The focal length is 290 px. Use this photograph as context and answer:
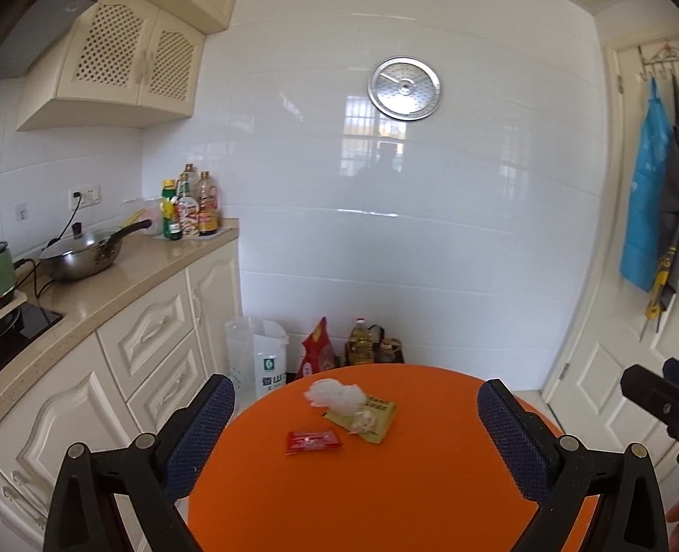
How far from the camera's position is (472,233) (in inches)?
38.32

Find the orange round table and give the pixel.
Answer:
(400, 508)

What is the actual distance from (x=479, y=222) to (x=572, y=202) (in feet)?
1.532

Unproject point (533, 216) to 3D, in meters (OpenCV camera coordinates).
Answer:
(0.743, -0.233, 0.925)

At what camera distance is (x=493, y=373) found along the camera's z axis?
118.4 cm

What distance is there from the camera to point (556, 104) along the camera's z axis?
29.43 inches

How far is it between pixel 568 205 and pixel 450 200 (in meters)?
0.548

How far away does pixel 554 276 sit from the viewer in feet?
3.278

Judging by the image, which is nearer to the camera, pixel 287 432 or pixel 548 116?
pixel 287 432

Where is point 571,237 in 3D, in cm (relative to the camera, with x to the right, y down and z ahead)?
(97.9, -16.8, 93.5)

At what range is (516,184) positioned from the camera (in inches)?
35.05

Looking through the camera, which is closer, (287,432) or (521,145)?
(287,432)

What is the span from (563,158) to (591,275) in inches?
21.78

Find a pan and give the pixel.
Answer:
(84, 254)

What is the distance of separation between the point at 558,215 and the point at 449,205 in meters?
0.496

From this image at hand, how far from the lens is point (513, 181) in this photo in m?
0.889

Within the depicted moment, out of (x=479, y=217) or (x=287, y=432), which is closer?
(x=287, y=432)

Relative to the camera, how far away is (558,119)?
770mm

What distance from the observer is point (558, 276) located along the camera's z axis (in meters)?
0.999
